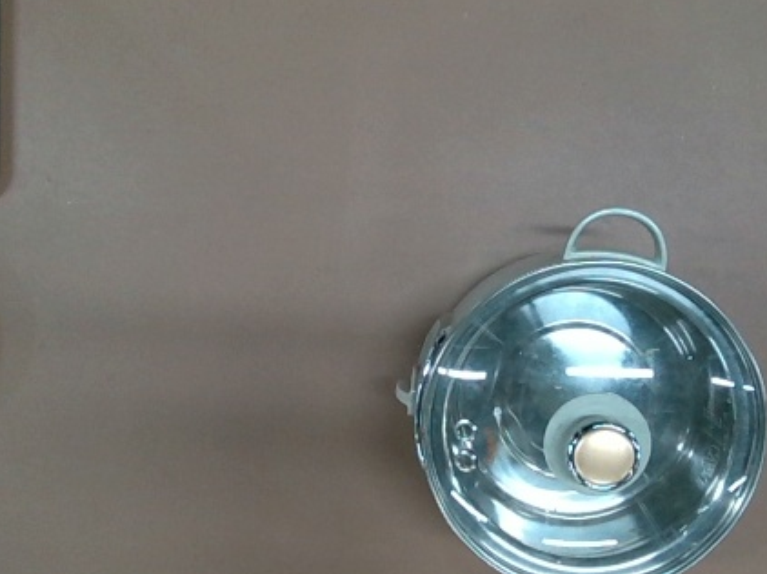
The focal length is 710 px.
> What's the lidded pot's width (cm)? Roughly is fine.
24
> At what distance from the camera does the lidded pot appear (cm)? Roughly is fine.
44
